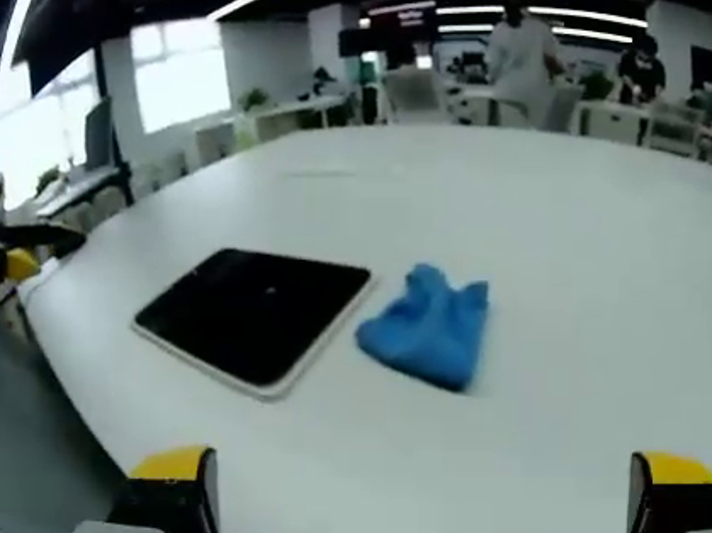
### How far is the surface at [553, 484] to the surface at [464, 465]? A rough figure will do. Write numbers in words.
five centimetres

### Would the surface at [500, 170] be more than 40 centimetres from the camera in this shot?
yes

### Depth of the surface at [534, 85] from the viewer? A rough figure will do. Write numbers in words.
two hundred two centimetres

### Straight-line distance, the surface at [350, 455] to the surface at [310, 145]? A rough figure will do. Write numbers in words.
one hundred centimetres

